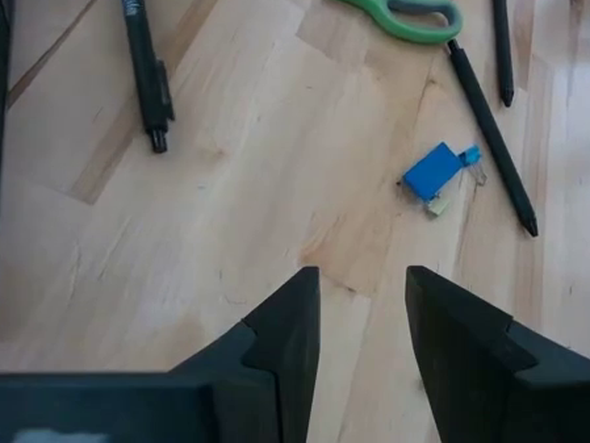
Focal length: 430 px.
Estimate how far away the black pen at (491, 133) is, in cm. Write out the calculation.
Actual size ≈ 14.5 cm
Edges: (452, 41), (535, 236)
Apparent size = sqrt((535 - 452)^2 + (236 - 41)^2) = 212 px
Depth = focal length * actual size / apparent size = 430 * 14.5 / 212 = 29.4 cm
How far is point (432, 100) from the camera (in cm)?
27.6
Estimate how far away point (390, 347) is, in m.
0.209
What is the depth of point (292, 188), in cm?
21.1
